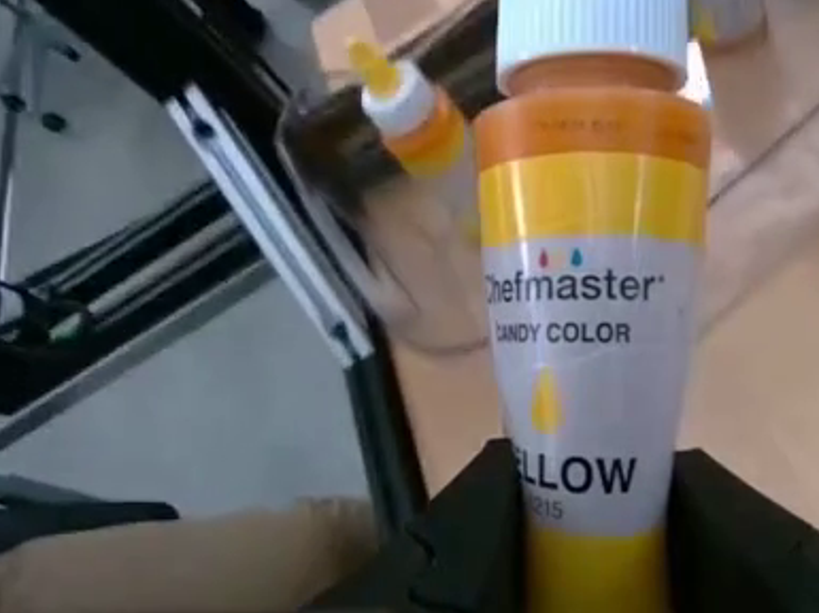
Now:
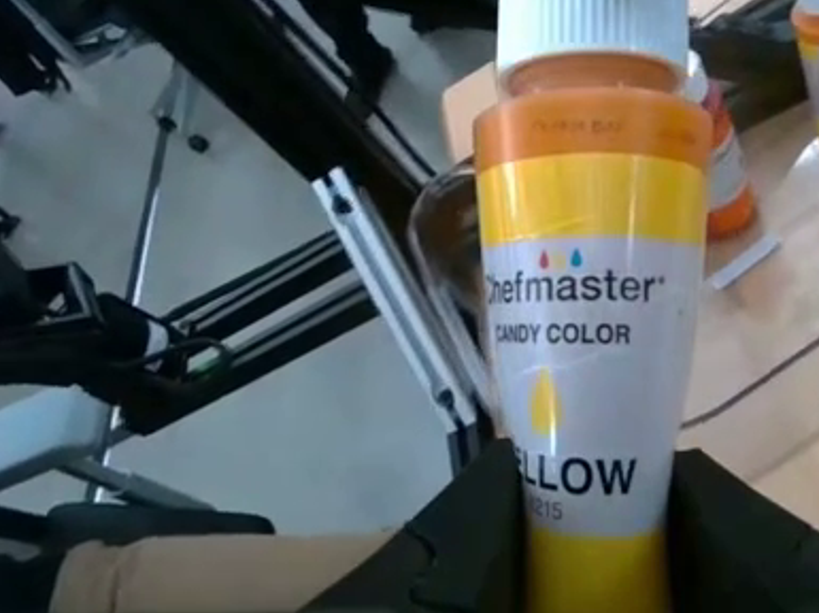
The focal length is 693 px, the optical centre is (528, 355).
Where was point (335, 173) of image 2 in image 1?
[191, 93]
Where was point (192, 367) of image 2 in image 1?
[55, 335]
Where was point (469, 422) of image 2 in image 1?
[366, 353]
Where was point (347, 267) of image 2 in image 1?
[221, 210]
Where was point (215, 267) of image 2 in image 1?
hidden
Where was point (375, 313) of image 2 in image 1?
[253, 247]
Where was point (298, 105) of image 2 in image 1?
[138, 13]
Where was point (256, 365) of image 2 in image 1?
[126, 324]
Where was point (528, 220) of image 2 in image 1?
moved
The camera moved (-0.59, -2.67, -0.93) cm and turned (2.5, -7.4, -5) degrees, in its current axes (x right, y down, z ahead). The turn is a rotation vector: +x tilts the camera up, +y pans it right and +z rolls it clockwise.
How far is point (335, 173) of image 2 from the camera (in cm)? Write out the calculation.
Match in image 1: (191, 93)
Lens distortion: small
Corrected for the turn = (191, 93) rotated by (-2.5, 7.4, 5) degrees = (321, 116)
Disparity in y = 116 - 173 = -57 px
Pixels from centre = 116 - 355 = -239 px
Depth = (focal length · move down - pixels from centre · move ahead) / disparity = (693 · (-2.67) - (-239) · (-0.93)) / (-57) = (-1850.31 - 222.27) / (-57) = -2072.58 / (-57) = 36.4 cm
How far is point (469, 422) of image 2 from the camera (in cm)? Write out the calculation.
Match in image 1: (366, 353)
Lens distortion: small
Corrected for the turn = (366, 353) rotated by (-2.5, 7.4, 5) degrees = (457, 373)
Disparity in y = 373 - 422 = -49 px
Pixels from centre = 373 - 355 = 18 px
Depth = (focal length · move down - pixels from centre · move ahead) / disparity = (693 · (-2.67) - 18 · (-0.93)) / (-49) = (-1850.31 - (-16.74)) / (-49) = -1833.57 / (-49) = 37.4 cm
